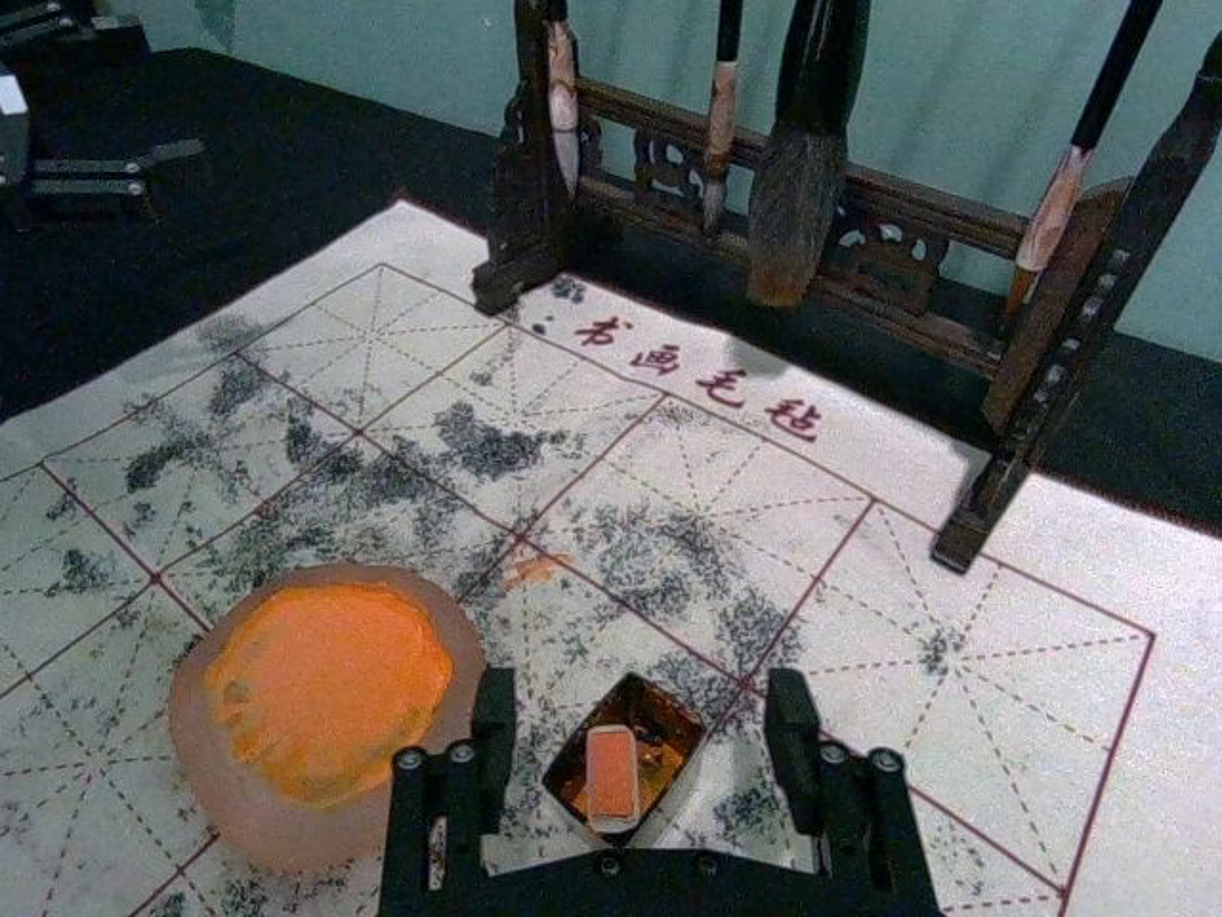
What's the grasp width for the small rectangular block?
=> About 0.4 inches.
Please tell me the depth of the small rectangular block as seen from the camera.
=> About 6.2 inches.
